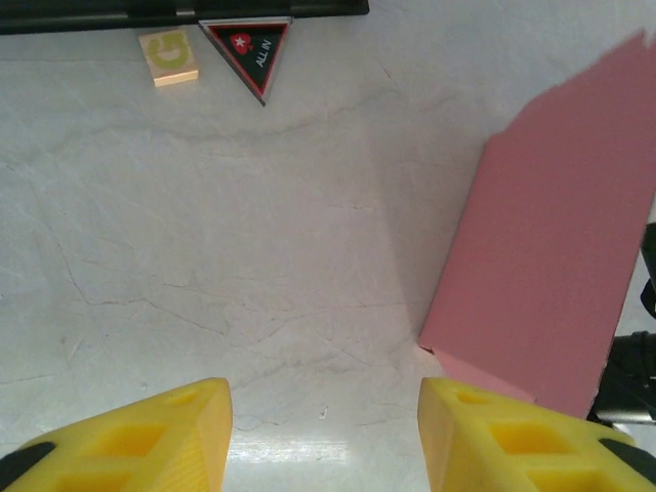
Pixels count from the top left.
Query: To set a sponge in the opposite half of the image from the small wooden letter block located at (x=169, y=56), should the robot put it in the left or right half?
Result: right
Query: If the arm jogs its gripper a bit to the right in the camera image, does that move it away from or toward the small wooden letter block located at (x=169, y=56)?
Result: away from
